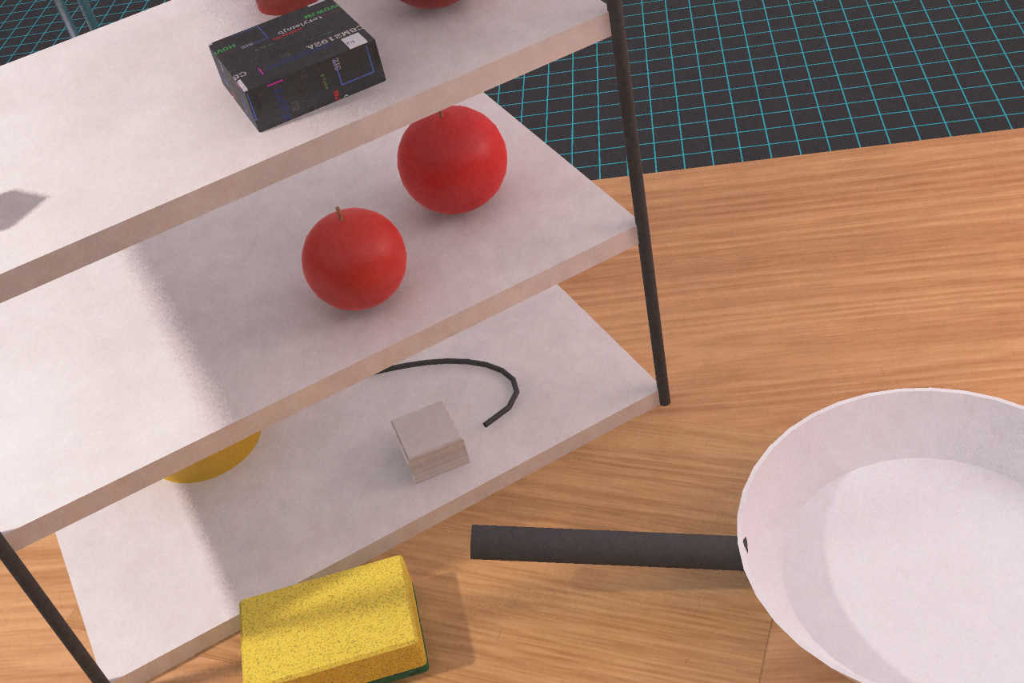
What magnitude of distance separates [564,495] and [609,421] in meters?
0.070

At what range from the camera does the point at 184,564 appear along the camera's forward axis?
33.36 inches

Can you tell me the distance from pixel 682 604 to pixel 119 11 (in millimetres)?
3327

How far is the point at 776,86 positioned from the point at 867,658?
6.955 ft

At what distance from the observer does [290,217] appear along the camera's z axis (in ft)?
2.856

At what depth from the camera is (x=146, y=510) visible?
893mm

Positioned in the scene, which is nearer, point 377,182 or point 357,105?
point 357,105

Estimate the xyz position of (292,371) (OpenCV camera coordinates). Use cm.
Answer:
(-13.7, 1.9, 74.2)

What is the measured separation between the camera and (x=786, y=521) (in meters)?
0.790

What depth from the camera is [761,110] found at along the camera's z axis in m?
2.595

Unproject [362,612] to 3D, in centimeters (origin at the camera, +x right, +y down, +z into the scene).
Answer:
(-9.6, 17.4, 76.4)

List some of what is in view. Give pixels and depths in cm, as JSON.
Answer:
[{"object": "block", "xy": [430, 441], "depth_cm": 85.6}]

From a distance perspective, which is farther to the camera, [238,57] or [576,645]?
[576,645]

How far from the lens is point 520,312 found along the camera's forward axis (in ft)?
3.240

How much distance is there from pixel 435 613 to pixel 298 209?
30.9cm

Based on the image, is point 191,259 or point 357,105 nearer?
point 357,105

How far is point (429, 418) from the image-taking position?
2.866 ft

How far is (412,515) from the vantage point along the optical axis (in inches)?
33.22
